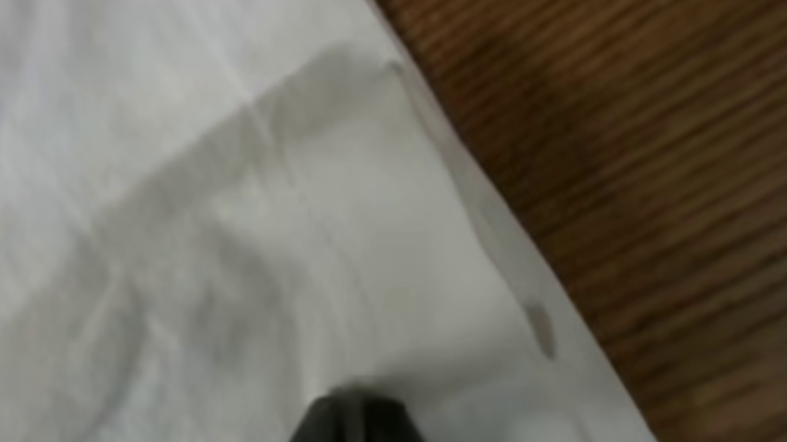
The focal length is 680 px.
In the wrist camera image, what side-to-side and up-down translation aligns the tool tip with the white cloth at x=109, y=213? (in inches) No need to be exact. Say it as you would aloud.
Two inches left and one inch up.
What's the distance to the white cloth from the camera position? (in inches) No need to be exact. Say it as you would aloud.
Five inches.
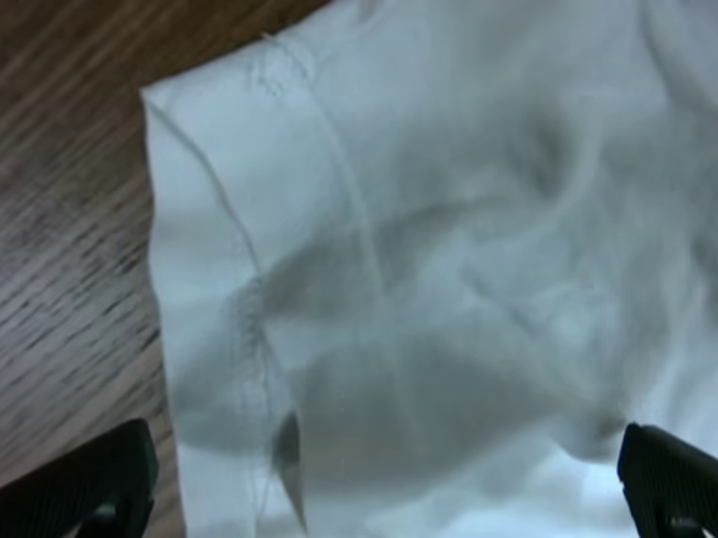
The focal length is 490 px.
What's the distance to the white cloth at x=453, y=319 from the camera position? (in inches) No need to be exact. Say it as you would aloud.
Four inches.
